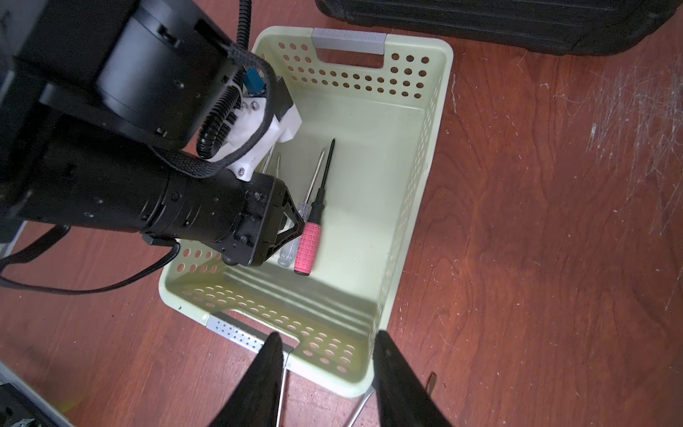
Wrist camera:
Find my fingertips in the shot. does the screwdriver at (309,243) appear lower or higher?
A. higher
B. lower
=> A. higher
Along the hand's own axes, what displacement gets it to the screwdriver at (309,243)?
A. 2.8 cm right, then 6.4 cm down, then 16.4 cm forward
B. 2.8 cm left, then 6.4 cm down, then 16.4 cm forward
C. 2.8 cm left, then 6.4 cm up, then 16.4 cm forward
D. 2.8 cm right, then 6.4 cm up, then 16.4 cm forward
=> B. 2.8 cm left, then 6.4 cm down, then 16.4 cm forward
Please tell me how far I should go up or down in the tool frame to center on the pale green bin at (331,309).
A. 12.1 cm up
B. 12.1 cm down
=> B. 12.1 cm down
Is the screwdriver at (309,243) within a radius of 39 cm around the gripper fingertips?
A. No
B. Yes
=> B. Yes
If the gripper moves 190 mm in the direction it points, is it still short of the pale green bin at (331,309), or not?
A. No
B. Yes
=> A. No
